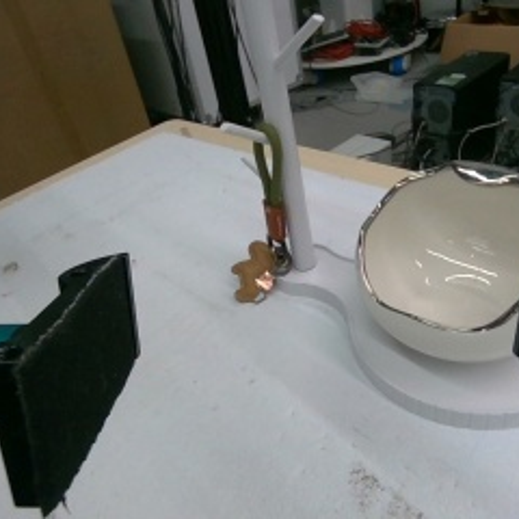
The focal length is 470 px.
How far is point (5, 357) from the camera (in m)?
0.06
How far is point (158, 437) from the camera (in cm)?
31.9
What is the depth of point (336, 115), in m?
2.50
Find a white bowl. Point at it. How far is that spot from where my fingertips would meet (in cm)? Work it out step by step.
Where the fingertips would meet: pixel (313, 286), depth ≈ 11.2 cm
White bowl: pixel (457, 225), depth ≈ 32.9 cm
Ahead = object depth - fingertip depth = 32.9 - 11.2 = 21.7 cm
Right of the fingertips ≈ 11.8 cm
Down from the fingertips ≈ -3.0 cm
Total distance = √(ahead² + right² + down²) = √(21.7² + 11.8² + (-3.0)²) = 24.9 cm
